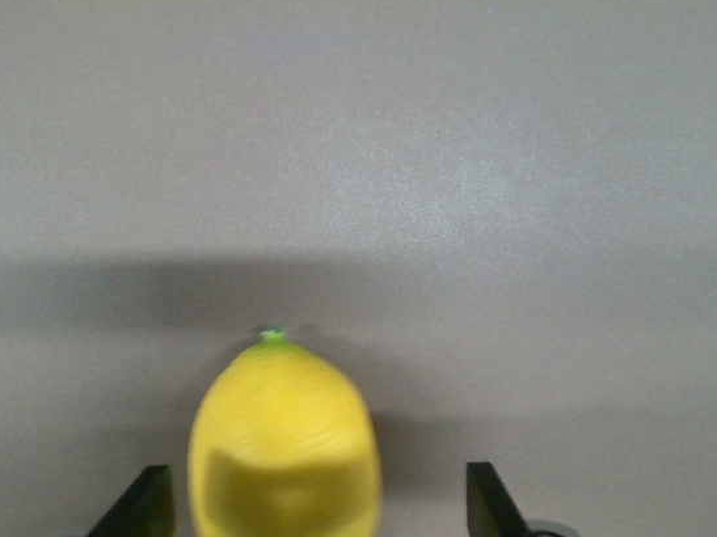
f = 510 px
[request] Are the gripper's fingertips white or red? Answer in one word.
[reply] Black
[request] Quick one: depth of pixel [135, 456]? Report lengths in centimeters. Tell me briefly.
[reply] Pixel [135, 456] has a depth from the camera of 19.5 cm.
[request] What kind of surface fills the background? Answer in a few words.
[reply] A plain, smooth grey surface
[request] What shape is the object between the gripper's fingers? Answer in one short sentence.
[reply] It is a rounded oval that narrows toward the top.
